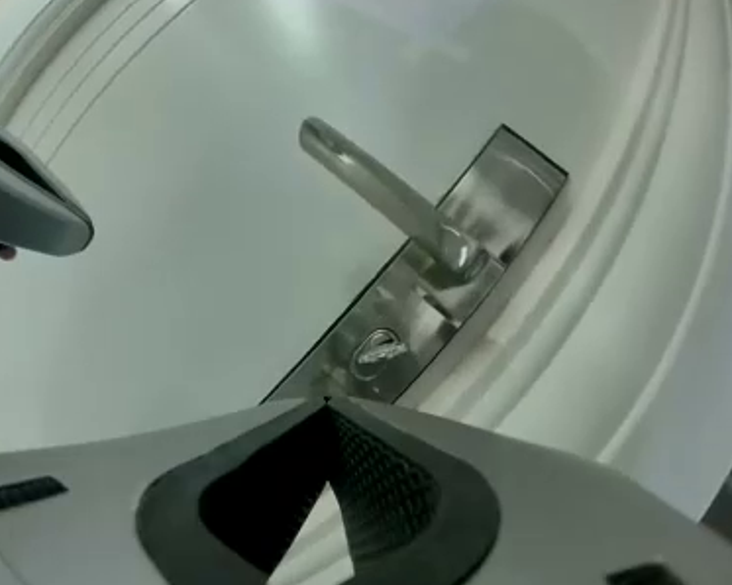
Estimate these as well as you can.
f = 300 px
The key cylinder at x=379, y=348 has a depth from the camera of 20.5 centimeters.
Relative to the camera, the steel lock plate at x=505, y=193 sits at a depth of 20.9 centimeters.
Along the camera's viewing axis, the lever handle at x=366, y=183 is 15.6 centimeters out.
